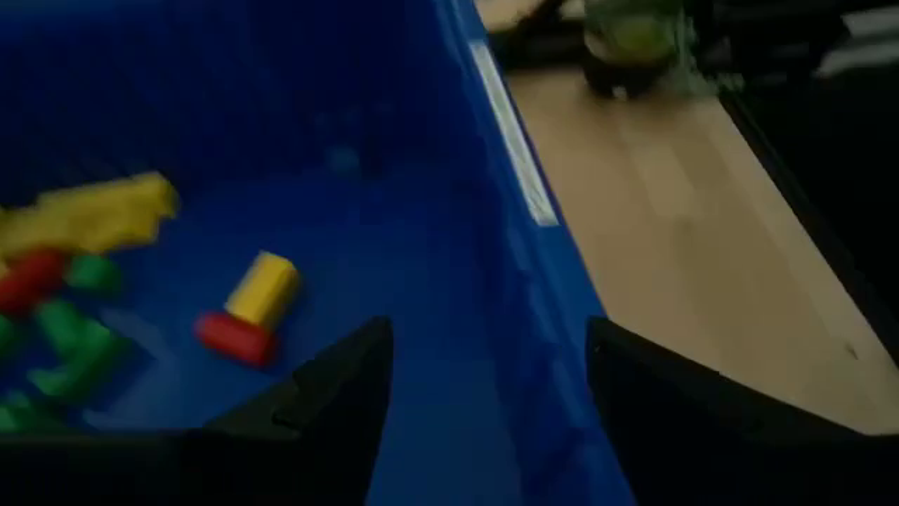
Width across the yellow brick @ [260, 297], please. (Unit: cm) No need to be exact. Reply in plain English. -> The yellow brick @ [260, 297] is roughly 4 cm across.
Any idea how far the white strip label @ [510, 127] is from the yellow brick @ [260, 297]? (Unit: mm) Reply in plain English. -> The Euclidean distance from the white strip label @ [510, 127] to the yellow brick @ [260, 297] measures 277 mm.
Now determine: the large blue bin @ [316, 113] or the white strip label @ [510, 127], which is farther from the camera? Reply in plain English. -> Ranking the large blue bin @ [316, 113] and the white strip label @ [510, 127] by depth, the farther comes out as the large blue bin.
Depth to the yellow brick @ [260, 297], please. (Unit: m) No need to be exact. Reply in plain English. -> The camera sees the yellow brick @ [260, 297] at a depth of 0.39 m.
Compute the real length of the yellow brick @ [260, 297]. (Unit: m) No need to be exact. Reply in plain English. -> Physically, the yellow brick @ [260, 297] is about 0.06 m in length.
